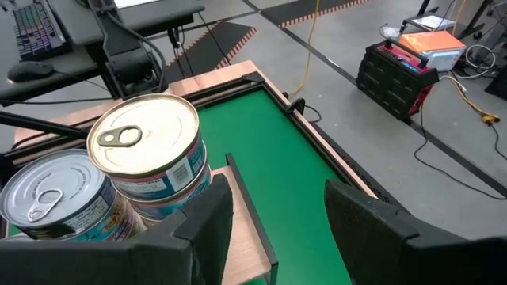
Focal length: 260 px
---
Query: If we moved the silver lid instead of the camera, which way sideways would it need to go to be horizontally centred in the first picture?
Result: Right
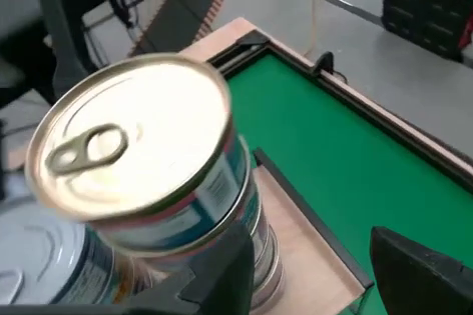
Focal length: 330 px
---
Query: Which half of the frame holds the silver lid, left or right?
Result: Left
